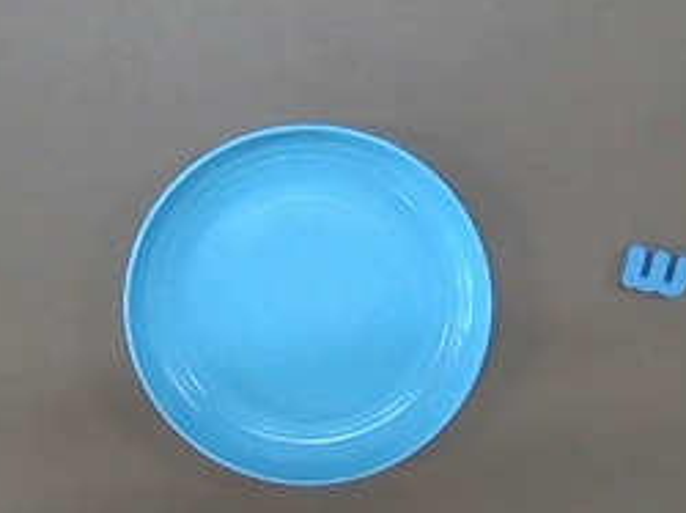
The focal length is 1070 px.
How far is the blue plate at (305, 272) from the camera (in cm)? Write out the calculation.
True span ≈ 19.4 cm
Edges: (127, 305), (489, 305)
Span in the image = 489 - 127 = 362 px
Distance = focal length * true span / span in the image = 1070 * 19.4 / 362 = 57.3 cm
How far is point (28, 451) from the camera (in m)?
0.60
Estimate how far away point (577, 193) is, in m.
0.58
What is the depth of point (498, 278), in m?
0.59
